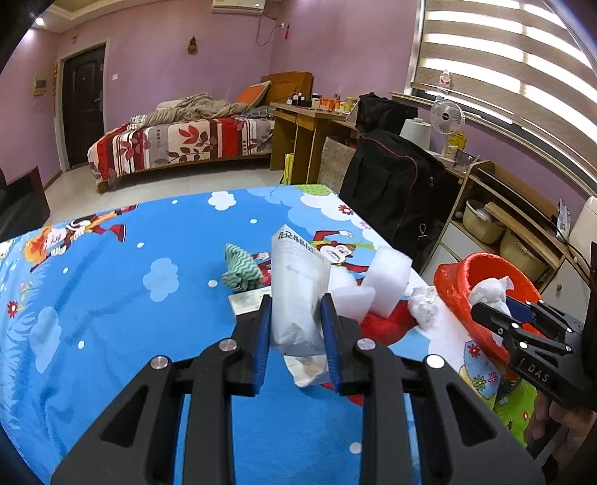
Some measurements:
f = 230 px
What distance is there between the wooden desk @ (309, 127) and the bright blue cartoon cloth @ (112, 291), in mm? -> approximately 1521 millimeters
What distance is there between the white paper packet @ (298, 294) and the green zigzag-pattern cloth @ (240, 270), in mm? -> approximately 164 millimeters
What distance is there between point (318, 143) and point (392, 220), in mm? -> approximately 865 millimeters
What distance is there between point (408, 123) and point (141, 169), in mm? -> approximately 2137 millimeters
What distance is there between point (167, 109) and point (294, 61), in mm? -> approximately 1611 millimeters
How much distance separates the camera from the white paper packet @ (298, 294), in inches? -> approximately 4.3 inches
